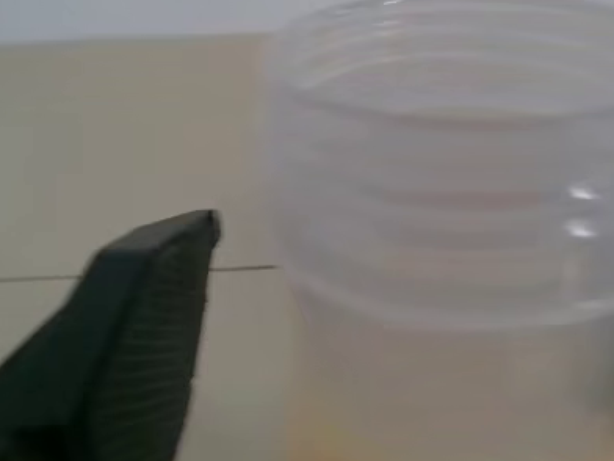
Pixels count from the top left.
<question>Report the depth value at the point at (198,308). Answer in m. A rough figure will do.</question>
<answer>The point at (198,308) sits about 0.09 meters away.</answer>
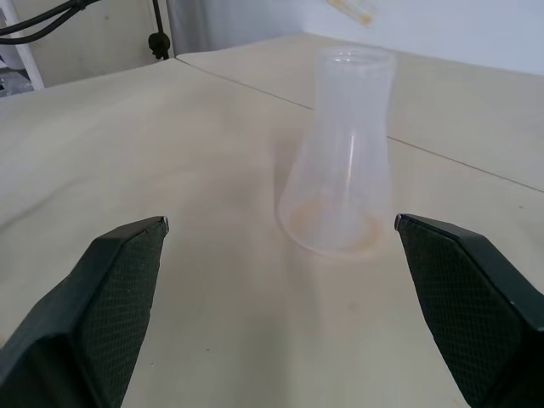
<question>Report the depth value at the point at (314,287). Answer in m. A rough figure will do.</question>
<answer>The point at (314,287) sits about 0.21 meters away.</answer>
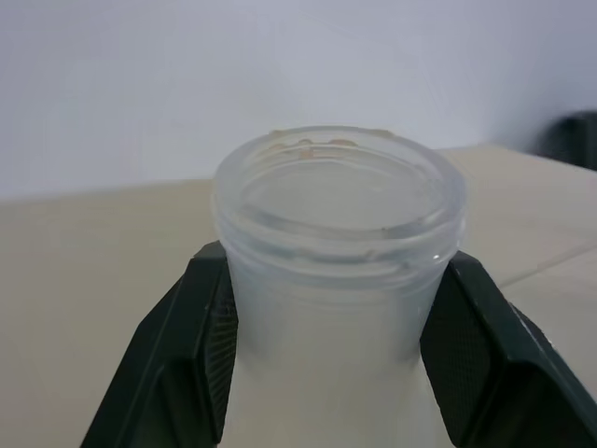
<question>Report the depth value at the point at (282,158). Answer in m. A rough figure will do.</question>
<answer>The point at (282,158) sits about 0.09 meters away.</answer>
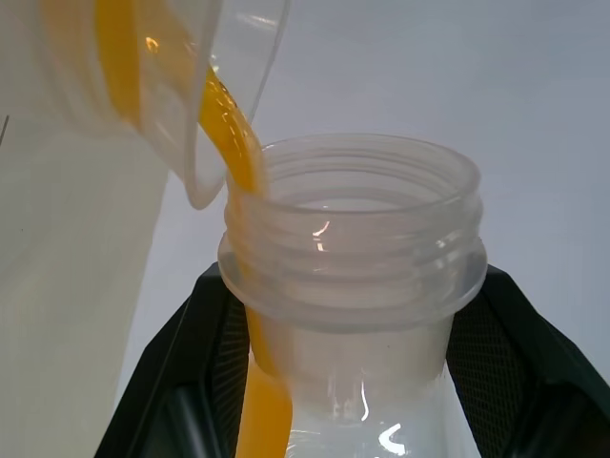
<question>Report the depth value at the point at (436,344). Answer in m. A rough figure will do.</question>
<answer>The point at (436,344) sits about 0.08 meters away.</answer>
